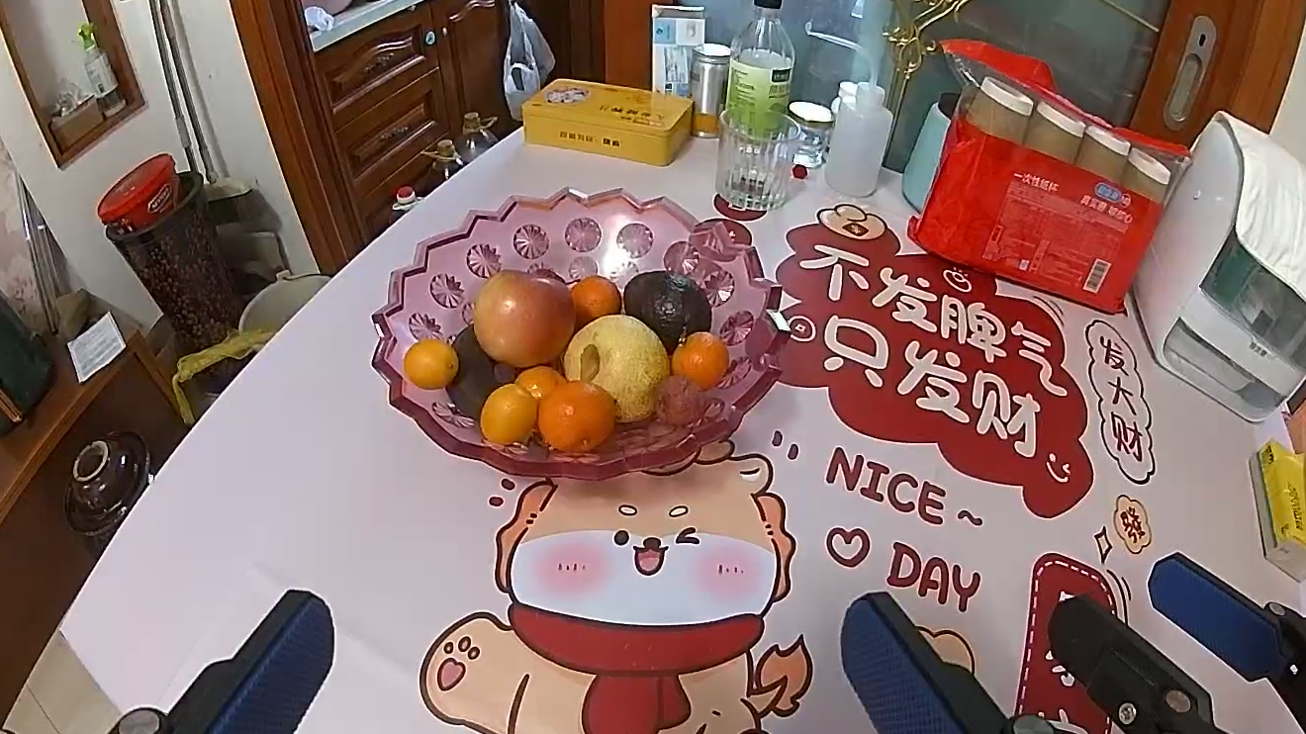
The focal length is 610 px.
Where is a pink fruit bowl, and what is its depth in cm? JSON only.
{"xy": [608, 234], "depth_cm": 48.0}
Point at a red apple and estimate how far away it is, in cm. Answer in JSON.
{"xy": [520, 310], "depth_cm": 37.3}
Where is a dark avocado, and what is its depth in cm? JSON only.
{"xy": [663, 301], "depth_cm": 39.9}
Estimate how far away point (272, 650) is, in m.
0.087
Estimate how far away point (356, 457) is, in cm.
41.0
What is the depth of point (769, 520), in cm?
37.1
